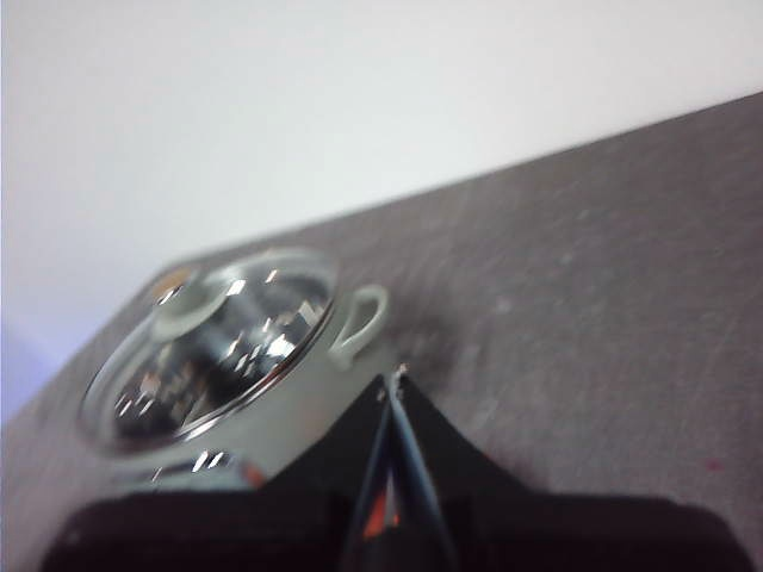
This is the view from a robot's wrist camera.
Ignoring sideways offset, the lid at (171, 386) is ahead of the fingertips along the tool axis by 0.336 m.
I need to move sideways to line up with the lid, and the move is 0.212 m left.
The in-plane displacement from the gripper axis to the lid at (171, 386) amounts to 0.212 m left and 0.209 m down.
